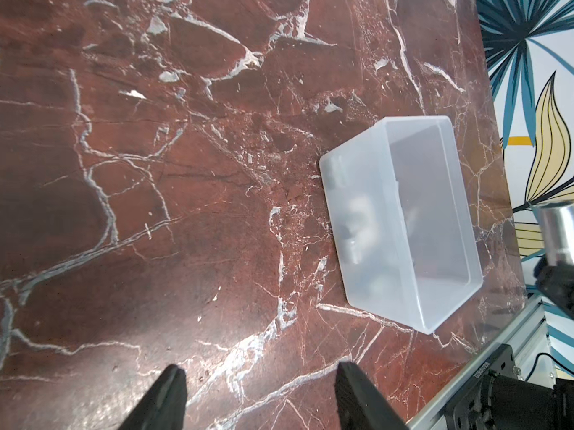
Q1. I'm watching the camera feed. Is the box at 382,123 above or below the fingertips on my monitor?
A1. above

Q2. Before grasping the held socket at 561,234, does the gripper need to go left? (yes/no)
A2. no

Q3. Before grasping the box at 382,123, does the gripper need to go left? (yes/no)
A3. no

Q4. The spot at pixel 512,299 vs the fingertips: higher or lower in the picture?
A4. higher

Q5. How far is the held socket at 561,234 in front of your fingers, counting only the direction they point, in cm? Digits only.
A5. 7.3

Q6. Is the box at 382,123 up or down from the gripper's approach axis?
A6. up

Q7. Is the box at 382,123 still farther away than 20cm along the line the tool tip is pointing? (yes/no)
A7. no

